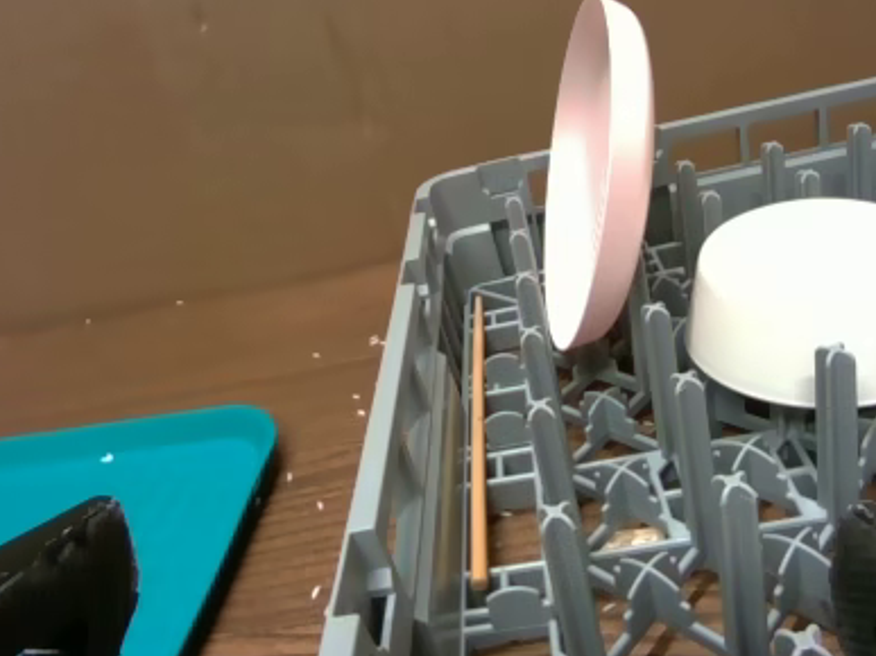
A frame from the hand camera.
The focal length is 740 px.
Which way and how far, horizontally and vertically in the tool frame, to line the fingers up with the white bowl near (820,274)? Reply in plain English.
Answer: Shift 13.5 cm right and 5.1 cm down.
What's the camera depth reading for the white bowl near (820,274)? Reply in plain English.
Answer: Roughly 29.2 cm.
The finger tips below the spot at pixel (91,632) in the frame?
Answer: No.
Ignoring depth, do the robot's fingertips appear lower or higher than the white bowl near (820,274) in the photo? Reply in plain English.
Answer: In the photo, the robot's fingertips appear lower than the white bowl near (820,274).
